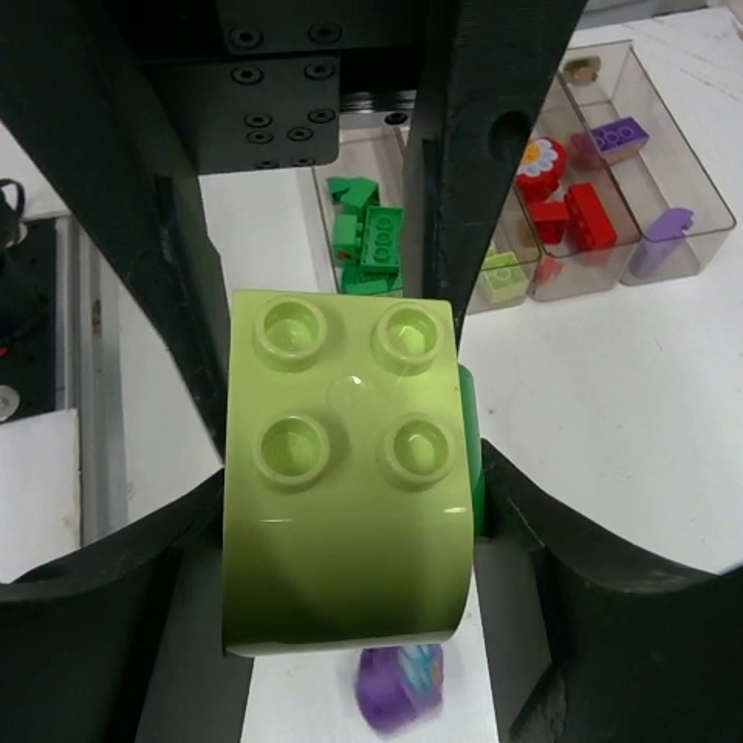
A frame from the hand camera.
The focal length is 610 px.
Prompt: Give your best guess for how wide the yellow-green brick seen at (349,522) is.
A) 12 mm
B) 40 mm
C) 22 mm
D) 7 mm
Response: B)

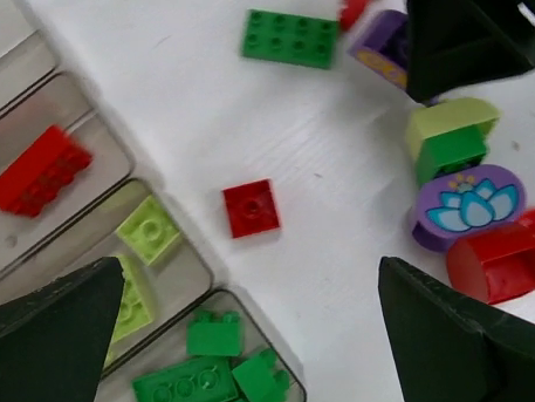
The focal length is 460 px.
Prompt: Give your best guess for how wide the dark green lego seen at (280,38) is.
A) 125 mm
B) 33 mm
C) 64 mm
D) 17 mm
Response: B)

